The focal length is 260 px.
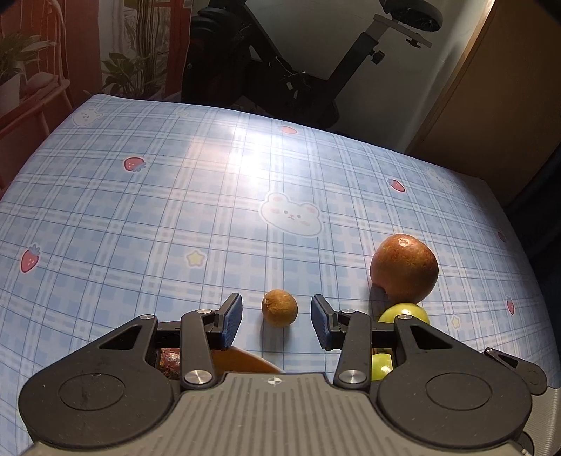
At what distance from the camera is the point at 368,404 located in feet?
0.164

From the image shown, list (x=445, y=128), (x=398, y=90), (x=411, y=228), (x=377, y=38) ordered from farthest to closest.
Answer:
(x=398, y=90) → (x=377, y=38) → (x=445, y=128) → (x=411, y=228)

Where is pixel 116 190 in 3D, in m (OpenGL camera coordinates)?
(-0.165, 0.049, -0.234)

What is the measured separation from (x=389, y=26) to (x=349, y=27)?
31.3 centimetres

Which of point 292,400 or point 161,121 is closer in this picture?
point 292,400

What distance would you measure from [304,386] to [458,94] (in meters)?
0.612

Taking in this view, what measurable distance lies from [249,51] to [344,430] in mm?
1076

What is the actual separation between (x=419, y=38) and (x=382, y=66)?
32.1 centimetres

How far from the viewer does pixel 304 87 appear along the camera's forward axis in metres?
0.687

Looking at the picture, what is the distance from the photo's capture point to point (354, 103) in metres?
1.021

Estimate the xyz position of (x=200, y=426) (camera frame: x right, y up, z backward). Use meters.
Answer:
(-0.016, -0.040, -0.044)

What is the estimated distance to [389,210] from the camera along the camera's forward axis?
1.015 feet

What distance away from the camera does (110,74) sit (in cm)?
55.8

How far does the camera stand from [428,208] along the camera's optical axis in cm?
33.8

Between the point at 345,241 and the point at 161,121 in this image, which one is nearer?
the point at 345,241

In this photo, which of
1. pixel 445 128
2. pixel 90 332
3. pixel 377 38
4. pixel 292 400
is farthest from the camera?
pixel 377 38

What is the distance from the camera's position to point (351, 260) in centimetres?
25.1

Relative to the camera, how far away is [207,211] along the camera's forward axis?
0.806 feet

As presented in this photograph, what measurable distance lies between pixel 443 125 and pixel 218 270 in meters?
0.564

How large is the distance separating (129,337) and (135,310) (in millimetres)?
119

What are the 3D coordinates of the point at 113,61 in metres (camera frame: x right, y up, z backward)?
(-0.483, 0.527, -0.536)

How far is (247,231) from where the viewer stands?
0.794 feet

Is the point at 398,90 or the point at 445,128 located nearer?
the point at 445,128
